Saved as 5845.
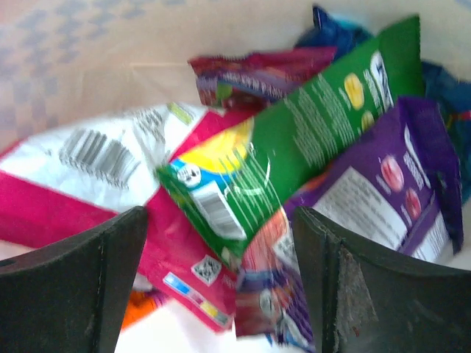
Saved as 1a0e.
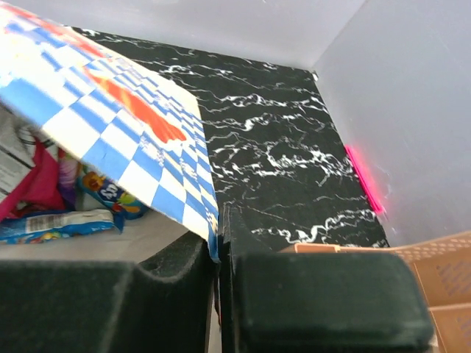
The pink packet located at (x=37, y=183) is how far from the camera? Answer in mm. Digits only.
261
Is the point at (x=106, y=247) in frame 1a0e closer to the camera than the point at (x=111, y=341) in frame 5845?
No.
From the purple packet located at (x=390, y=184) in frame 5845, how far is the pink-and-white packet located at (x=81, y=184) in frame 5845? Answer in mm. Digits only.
155
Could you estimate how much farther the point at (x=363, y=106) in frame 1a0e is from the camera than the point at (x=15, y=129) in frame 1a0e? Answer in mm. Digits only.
371
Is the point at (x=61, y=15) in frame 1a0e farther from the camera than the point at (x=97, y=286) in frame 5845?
Yes.
